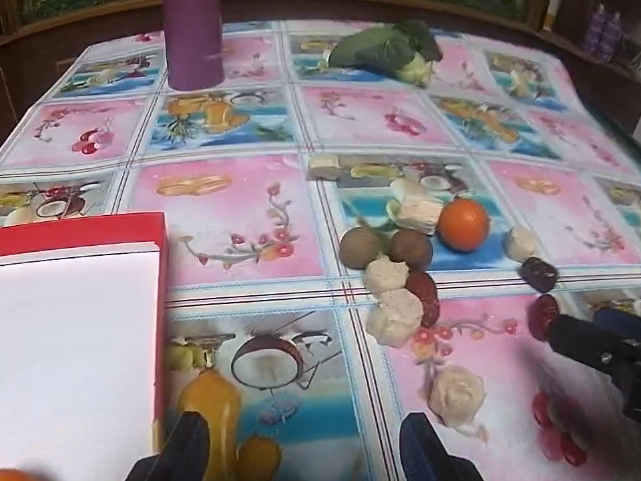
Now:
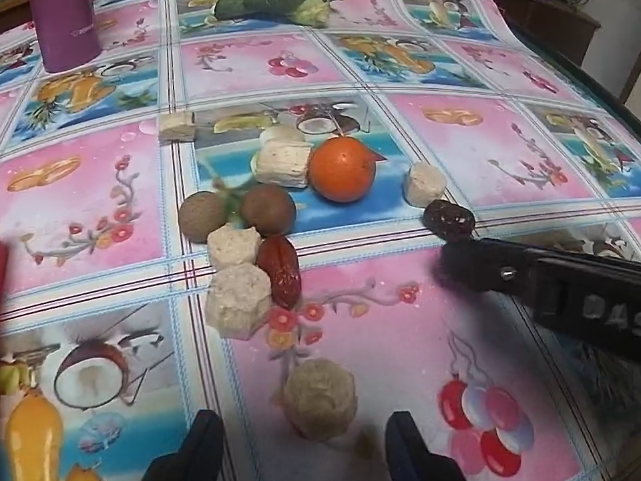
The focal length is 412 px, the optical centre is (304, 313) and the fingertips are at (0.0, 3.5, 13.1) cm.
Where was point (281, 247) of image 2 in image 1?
[426, 280]
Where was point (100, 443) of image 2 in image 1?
[278, 417]
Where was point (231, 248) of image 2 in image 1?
[388, 276]
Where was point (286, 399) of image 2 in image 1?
[436, 392]
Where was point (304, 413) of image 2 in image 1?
[451, 402]
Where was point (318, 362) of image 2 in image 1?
[456, 368]
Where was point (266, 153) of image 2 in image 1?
[408, 204]
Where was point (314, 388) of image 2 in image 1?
[459, 385]
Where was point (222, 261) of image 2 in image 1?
[381, 285]
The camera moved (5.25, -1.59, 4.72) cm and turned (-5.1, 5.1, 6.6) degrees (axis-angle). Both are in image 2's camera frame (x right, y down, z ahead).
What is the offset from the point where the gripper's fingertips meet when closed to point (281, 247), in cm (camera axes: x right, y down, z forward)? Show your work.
Same point in image 1: (426, 280)
Lens distortion: small
Corrected for the turn = (426, 280) rotated by (5.1, -5.1, -6.6) degrees = (382, 232)
Shift in x = 382 - 281 = 101 px
Pixels from centre = 382 - 304 = 78 px
Depth = (focal length · move right - pixels from centre · move ahead) / shift = (412 · 5.25 - 78 · 4.72) / 101 = (2163 - 368.16) / 101 = 1794.84 / 101 = 17.8 cm
Right of the camera = (x - centre x) · depth / focal length = (281 - 304) · 17.8 / 412 = -1.0 cm
Down from the camera = (y - centre y) · depth / focal length = (247 - 313) · 17.8 / 412 = -2.9 cm
From the fingertips = (right, down, depth) - fingertips = (-1.0, -2.9, 17.8) - (0.0, 3.5, 13.1) = (-1.0, -6.4, 4.7) cm
Between the fingers? no
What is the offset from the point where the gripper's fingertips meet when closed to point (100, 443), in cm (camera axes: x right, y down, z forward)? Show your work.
Same point in image 1: (278, 417)
Lens distortion: too large to triangulate
Depth by eye ≈ 13.4 cm
Right of the camera ≈ -7.6 cm
Down from the camera ≈ 4.8 cm
From the fingertips = (right, down, depth) - fingertips = (-7.6, 4.8, 13.4) - (0.0, 3.5, 13.1) = (-7.6, 1.3, 0.3) cm
Between the fingers? no
